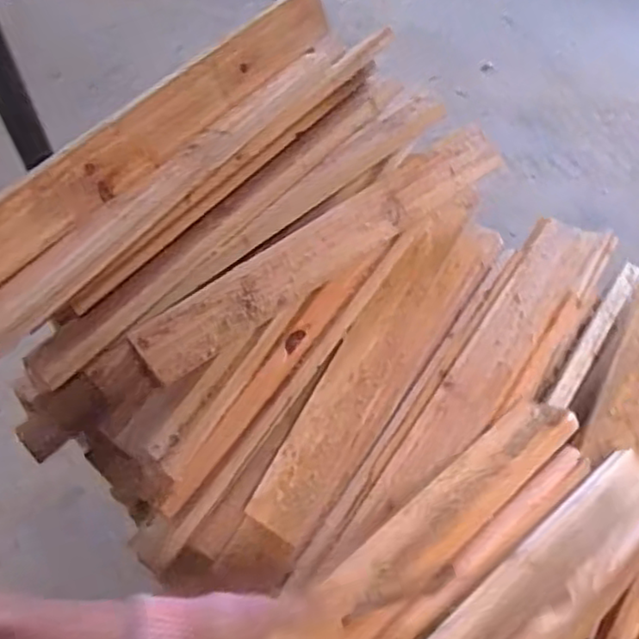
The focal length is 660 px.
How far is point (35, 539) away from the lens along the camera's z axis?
0.72m

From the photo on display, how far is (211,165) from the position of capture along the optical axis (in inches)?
26.44

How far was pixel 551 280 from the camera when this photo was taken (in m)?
0.76

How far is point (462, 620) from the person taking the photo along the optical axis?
0.51 metres

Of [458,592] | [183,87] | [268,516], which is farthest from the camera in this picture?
[183,87]

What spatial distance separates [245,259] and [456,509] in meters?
0.33

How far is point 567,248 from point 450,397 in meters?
0.24

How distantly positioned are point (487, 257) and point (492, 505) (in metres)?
0.35

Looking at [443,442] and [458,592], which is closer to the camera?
[458,592]

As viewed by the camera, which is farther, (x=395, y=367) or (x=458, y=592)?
(x=395, y=367)

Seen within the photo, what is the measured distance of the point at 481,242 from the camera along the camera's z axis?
84.0 cm

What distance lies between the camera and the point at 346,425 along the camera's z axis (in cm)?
68.5

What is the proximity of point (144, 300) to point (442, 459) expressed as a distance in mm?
338

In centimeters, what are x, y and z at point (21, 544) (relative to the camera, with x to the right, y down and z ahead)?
(-32.2, 24.3, 71.6)

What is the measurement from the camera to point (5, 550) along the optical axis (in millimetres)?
713

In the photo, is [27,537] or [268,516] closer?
[268,516]

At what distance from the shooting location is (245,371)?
0.68 m

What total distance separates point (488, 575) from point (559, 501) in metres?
0.11

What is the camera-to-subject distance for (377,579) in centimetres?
52.6

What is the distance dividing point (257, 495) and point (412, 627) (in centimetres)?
20.4

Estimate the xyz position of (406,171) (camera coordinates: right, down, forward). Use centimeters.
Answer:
(10.2, -17.2, 77.0)

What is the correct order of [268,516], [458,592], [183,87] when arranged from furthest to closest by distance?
1. [183,87]
2. [268,516]
3. [458,592]

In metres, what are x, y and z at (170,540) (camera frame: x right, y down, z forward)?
(-0.145, 0.216, 0.646)
